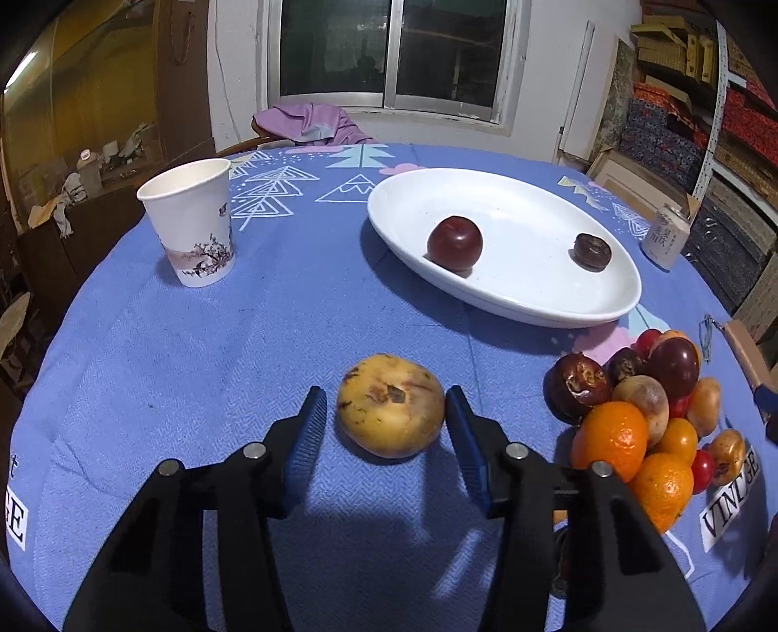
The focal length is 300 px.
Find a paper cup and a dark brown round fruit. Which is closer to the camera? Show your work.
Paper cup: at (187, 201), depth ≈ 14.7 cm
Dark brown round fruit: at (455, 244), depth ≈ 18.7 cm
Compare the depths: 14.7 < 18.7
Answer: paper cup
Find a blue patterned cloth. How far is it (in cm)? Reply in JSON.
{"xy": [155, 369], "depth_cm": 14.0}
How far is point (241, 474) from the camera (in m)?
0.06
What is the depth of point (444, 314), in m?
0.19
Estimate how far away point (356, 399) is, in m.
0.11
